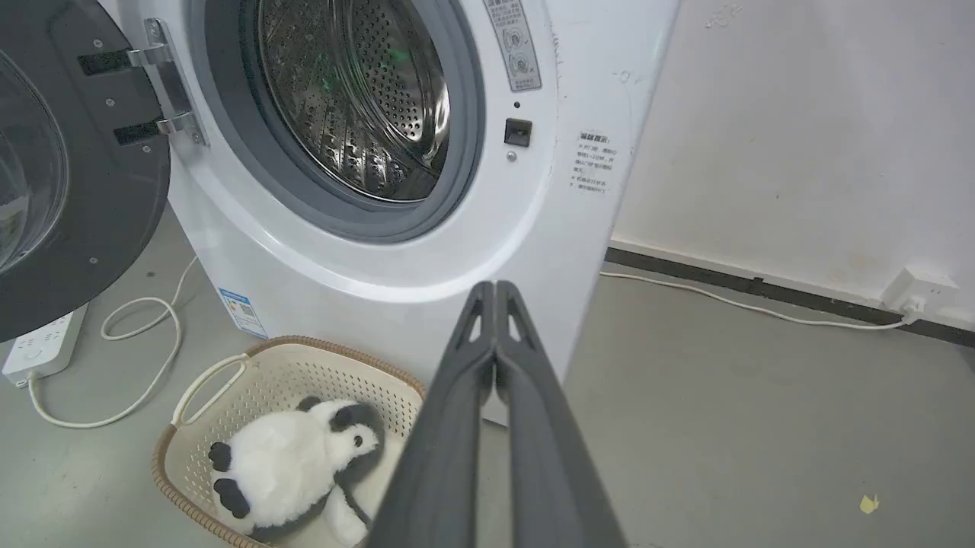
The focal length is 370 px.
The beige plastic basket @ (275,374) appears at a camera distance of 0.567 m.
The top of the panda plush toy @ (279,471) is 0.137 m above the floor.
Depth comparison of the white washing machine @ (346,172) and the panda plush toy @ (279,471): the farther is the white washing machine.
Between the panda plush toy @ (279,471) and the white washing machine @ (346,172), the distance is 0.403 m.
